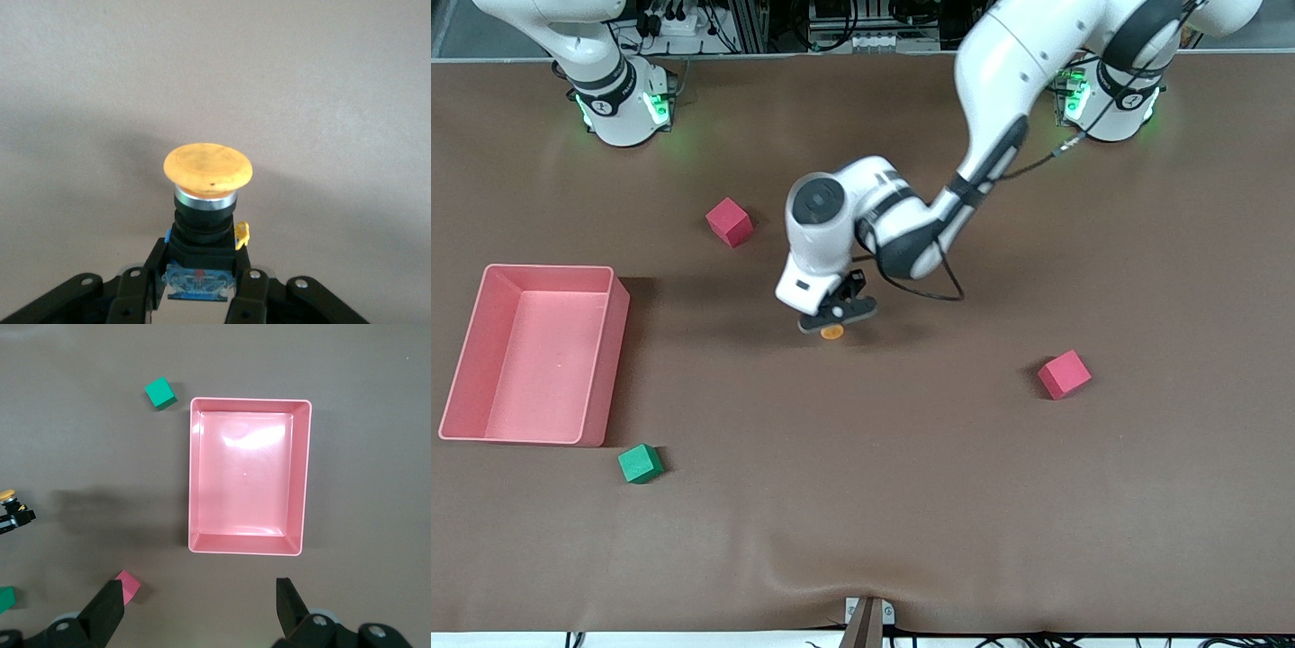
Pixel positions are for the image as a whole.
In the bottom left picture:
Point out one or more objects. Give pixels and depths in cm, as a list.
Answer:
- pink bin [193, 473]: 57.4 cm
- button [8, 496]: 48.6 cm

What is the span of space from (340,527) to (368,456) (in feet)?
0.60

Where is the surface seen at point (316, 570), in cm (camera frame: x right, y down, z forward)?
(25.1, 21.1, 65.6)

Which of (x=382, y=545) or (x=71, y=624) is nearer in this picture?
(x=71, y=624)

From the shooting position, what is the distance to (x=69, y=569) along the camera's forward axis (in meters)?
0.68

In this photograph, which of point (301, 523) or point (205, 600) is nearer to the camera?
point (301, 523)

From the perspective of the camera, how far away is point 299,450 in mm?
562

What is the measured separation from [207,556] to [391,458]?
50.4 centimetres

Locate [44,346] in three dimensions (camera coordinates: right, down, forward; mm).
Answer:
(-408, -331, 609)

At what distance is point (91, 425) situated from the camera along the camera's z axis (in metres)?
0.63

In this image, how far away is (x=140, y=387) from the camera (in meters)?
0.61

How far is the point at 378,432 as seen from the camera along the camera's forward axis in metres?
0.61

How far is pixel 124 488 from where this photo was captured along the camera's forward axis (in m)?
0.65

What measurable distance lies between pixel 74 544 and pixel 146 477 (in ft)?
0.87

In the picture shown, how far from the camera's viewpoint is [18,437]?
638mm

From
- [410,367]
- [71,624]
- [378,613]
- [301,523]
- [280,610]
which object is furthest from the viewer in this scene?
[378,613]

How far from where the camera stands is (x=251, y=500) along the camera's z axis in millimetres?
639

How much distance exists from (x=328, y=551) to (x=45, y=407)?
30.82 inches
